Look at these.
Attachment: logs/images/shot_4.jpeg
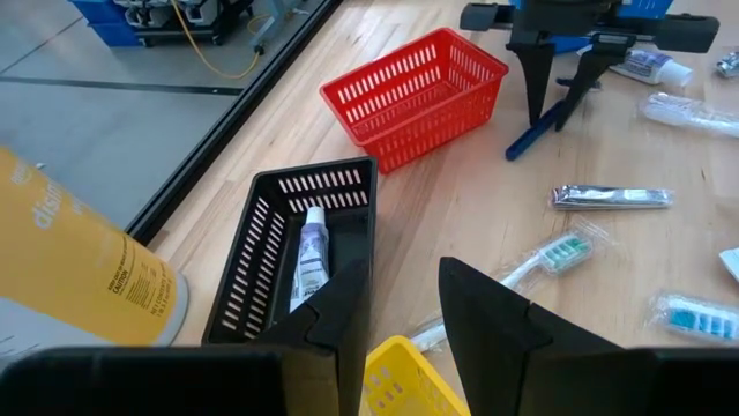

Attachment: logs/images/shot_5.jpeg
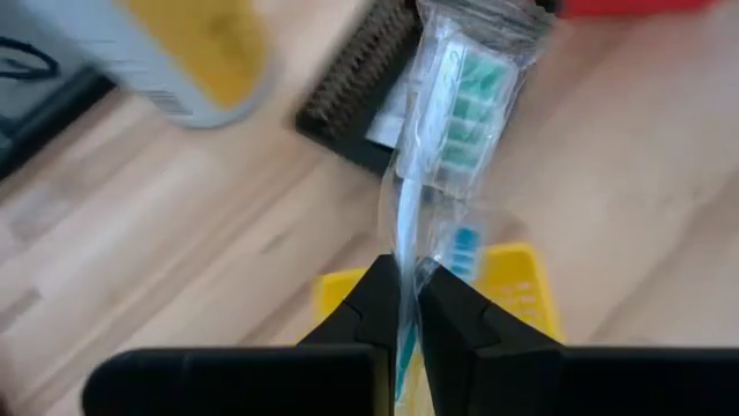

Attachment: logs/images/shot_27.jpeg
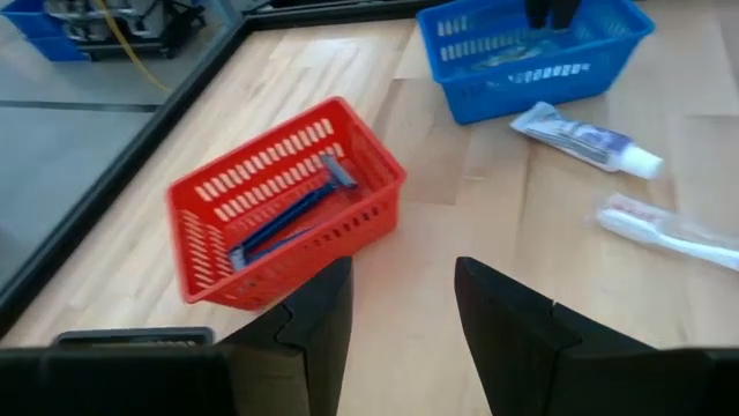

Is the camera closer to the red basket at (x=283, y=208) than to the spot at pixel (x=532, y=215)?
no
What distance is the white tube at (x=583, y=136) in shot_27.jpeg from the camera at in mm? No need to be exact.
260mm
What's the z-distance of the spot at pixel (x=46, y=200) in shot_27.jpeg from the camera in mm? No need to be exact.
1895mm
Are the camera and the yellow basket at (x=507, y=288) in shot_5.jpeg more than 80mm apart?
yes
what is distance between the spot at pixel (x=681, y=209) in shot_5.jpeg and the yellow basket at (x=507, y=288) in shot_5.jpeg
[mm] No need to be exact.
143mm
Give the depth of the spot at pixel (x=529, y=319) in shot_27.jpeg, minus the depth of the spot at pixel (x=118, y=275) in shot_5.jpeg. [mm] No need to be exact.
-202mm
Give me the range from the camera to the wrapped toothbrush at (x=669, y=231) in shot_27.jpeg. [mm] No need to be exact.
220mm
